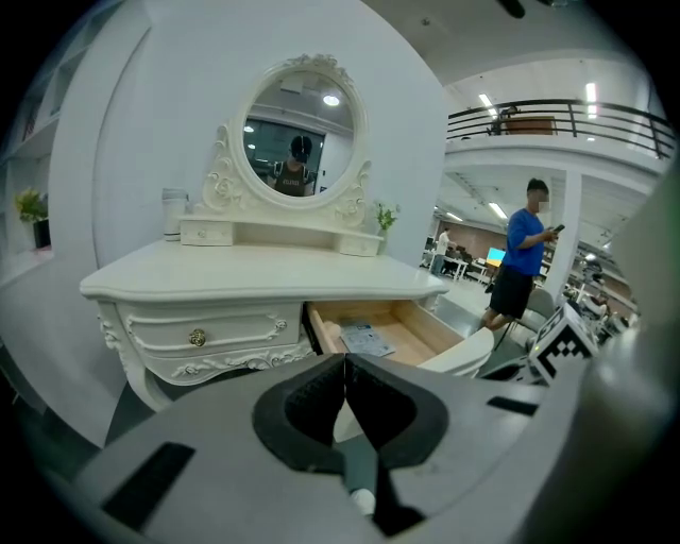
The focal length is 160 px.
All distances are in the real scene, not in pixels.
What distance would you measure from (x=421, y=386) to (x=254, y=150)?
2.458 ft

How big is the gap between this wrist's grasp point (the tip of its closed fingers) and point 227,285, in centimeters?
23.8

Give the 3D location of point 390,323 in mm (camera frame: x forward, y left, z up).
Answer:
(469, -151, -157)

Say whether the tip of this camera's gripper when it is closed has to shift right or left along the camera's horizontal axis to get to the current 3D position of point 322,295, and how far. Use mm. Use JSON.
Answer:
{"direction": "left", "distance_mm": 45}

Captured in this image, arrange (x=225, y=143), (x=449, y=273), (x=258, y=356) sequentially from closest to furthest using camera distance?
(x=258, y=356)
(x=225, y=143)
(x=449, y=273)

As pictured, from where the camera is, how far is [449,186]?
3239mm

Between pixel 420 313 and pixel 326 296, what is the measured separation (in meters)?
0.292

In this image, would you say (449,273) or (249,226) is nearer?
(249,226)

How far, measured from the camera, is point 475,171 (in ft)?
7.061

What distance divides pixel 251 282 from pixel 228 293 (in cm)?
4.7

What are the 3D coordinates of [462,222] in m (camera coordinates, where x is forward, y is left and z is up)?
(4.599, -4.176, 1.746)

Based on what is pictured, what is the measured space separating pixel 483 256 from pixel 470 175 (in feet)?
11.194

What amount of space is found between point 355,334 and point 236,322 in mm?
273

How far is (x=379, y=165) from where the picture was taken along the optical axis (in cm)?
65.9

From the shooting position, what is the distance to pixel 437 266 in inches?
187.85

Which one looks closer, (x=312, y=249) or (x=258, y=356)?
(x=258, y=356)

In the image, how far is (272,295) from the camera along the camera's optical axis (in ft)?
0.852

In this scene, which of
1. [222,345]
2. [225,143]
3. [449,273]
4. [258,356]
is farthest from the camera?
[449,273]

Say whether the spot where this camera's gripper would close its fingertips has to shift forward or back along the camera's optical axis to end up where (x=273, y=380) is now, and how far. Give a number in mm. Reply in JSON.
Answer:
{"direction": "back", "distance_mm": 43}

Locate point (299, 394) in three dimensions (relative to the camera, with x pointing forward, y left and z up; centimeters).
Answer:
(6.1, 1.9, -5.5)

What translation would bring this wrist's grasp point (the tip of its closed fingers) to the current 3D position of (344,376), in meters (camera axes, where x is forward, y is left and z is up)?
(-0.013, 0.006, -0.017)

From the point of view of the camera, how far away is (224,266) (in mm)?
303

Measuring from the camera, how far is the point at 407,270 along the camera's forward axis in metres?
0.578

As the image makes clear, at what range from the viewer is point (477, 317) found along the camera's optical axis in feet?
7.299

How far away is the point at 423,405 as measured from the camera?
4.7 centimetres

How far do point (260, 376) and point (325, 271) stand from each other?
32.8 cm

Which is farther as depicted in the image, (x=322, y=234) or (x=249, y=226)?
(x=322, y=234)
